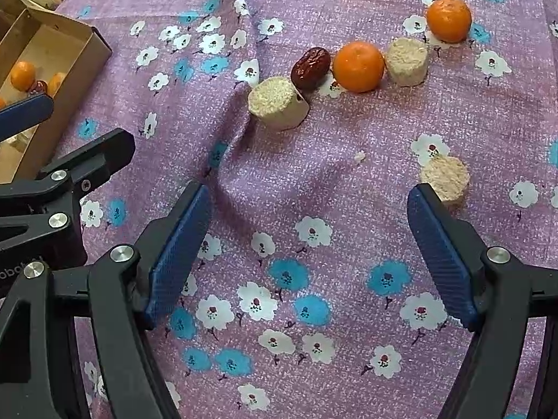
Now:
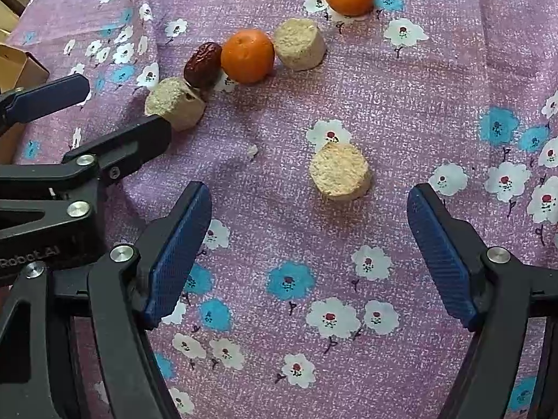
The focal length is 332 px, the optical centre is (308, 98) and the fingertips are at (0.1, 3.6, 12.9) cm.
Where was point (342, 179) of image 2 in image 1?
[448, 187]
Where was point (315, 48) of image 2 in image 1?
[423, 68]
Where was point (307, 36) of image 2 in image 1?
[418, 56]
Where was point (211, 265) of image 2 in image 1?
[310, 262]
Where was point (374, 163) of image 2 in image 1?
[468, 176]
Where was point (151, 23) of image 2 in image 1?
[249, 18]
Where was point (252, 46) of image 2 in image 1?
[369, 59]
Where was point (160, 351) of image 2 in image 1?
[239, 348]
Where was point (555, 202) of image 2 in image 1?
out of view
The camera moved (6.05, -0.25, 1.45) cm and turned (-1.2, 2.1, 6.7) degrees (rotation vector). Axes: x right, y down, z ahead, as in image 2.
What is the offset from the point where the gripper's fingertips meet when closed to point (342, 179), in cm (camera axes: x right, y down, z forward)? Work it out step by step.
Same point in image 1: (448, 187)
Lens distortion: too large to triangulate
Depth by eye: about 15.8 cm
Right of the camera = (x - centre x) * depth / focal length = (342 - 308) * 15.8 / 332 = 1.6 cm
Down from the camera = (y - centre y) * depth / focal length = (179 - 98) * 15.8 / 332 = 3.9 cm
From the fingertips = (right, down, depth) - fingertips = (1.6, 3.9, 15.8) - (0.1, 3.6, 12.9) = (1.5, 0.3, 2.9) cm
Would the fingertips close on that exact spot? no
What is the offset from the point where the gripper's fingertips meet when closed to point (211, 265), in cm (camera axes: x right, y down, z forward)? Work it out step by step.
Same point in image 1: (310, 262)
Lens distortion: too large to triangulate
Depth by eye: about 16.5 cm
Right of the camera: about -5.5 cm
Down from the camera: about 9.4 cm
From the fingertips = (right, down, depth) - fingertips = (-5.5, 9.4, 16.5) - (0.1, 3.6, 12.9) = (-5.6, 5.8, 3.6) cm
Would the fingertips close on that exact spot? no
